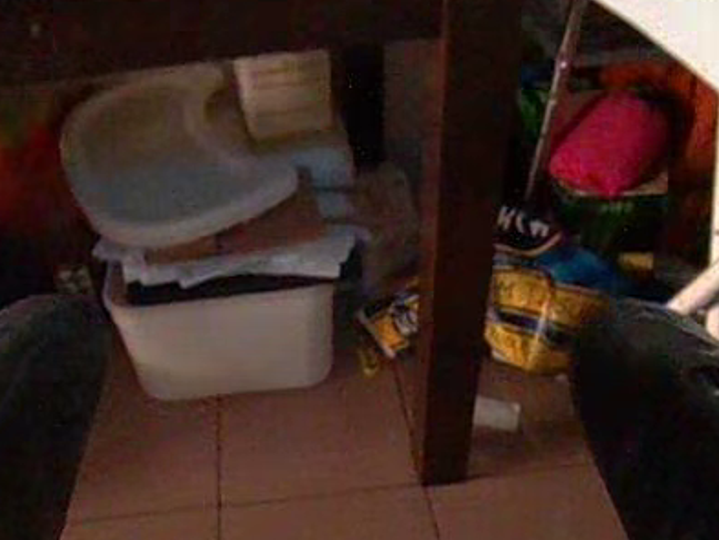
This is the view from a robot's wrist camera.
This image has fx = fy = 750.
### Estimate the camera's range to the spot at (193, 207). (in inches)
39.3in.

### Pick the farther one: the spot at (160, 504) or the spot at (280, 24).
The spot at (160, 504).

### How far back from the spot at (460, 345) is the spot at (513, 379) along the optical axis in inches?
11.0in.

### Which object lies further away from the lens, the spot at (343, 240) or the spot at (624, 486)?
The spot at (343, 240).

